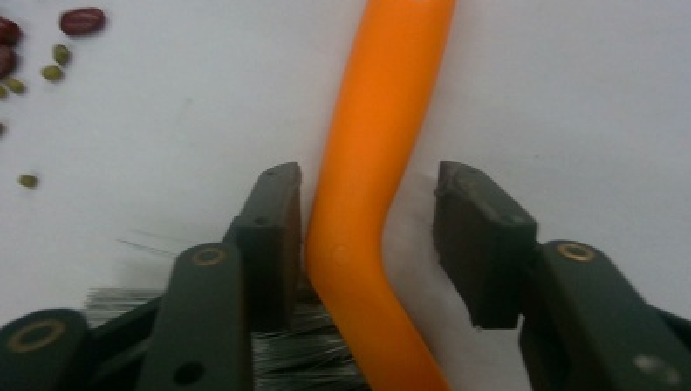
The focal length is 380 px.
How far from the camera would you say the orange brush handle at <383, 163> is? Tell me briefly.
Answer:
Depth: 3.8 inches.
